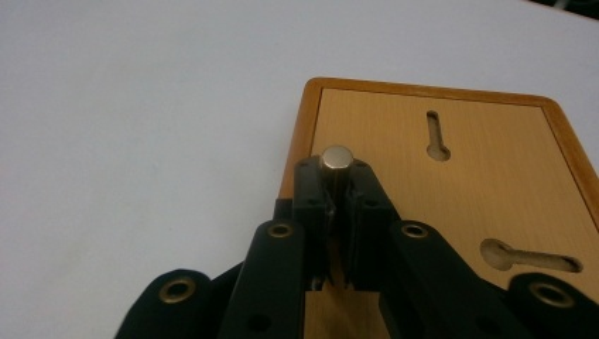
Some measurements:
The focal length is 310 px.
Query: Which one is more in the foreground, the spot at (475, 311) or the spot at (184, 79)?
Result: the spot at (475, 311)
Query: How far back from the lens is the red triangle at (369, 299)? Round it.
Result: red triangle not found
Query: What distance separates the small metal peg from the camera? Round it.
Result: 9 cm
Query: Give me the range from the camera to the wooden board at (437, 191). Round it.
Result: 10 cm
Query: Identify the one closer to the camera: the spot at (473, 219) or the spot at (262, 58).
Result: the spot at (473, 219)
